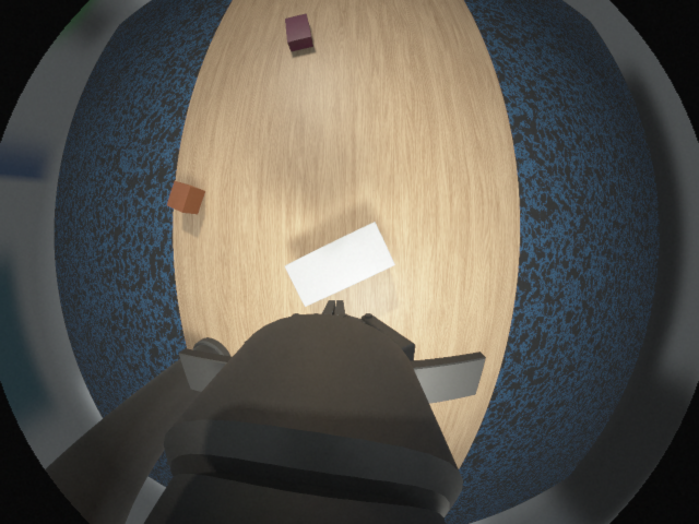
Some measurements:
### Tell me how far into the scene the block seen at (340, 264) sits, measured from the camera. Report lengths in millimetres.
275 millimetres

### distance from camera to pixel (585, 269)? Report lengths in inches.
44.4 inches

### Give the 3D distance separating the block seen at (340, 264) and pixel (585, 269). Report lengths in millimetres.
2077 millimetres

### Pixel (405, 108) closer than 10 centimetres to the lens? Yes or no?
no

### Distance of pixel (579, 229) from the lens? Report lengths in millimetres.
1101 millimetres

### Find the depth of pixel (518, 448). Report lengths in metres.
1.330 metres

